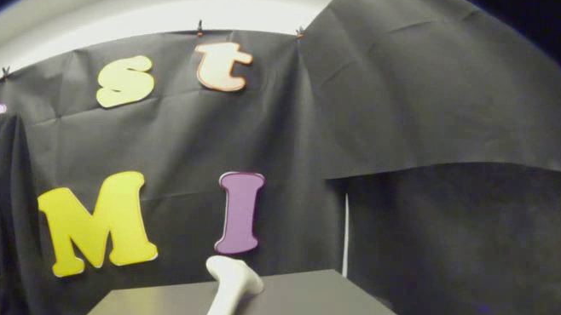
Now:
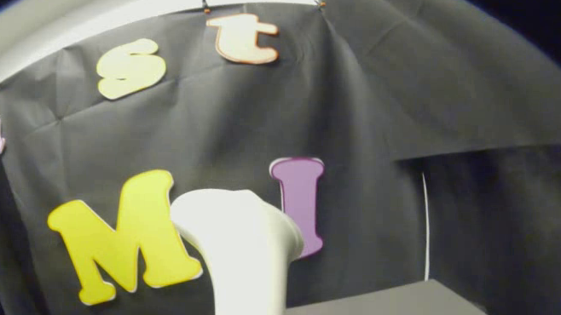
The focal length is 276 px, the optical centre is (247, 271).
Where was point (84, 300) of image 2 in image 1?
[56, 272]
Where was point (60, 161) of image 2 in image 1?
[54, 153]
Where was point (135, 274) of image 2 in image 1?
[103, 253]
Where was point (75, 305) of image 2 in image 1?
[49, 274]
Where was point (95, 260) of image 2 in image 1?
[71, 239]
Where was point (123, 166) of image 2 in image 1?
[106, 164]
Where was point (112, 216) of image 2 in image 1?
[91, 204]
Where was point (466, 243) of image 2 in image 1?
[375, 246]
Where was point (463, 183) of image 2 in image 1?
[375, 199]
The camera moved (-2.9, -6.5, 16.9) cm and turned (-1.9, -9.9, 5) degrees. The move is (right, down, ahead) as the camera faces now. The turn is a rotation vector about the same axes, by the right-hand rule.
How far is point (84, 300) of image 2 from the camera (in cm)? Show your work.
Same point in image 1: (56, 272)
Lens distortion: too large to triangulate
Estimated depth ≈ 66.1 cm
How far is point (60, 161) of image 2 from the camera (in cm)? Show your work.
Same point in image 1: (54, 153)
Lens distortion: too large to triangulate
Estimated depth ≈ 55.6 cm
